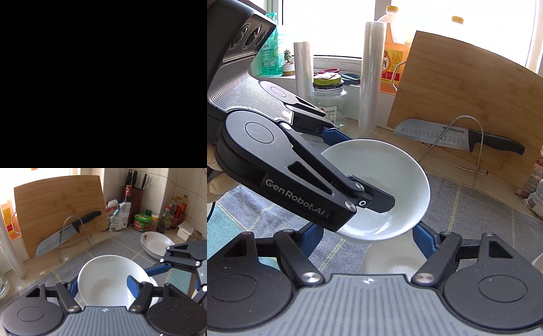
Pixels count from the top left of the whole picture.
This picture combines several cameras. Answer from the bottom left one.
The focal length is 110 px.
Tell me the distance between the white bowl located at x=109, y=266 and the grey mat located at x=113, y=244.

29.5 centimeters.

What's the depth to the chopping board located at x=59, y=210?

32.5 centimeters.

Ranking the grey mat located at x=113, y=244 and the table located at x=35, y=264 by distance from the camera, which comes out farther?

The grey mat.

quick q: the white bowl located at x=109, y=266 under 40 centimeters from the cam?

Yes.

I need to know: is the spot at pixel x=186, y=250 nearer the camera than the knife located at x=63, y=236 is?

Yes.

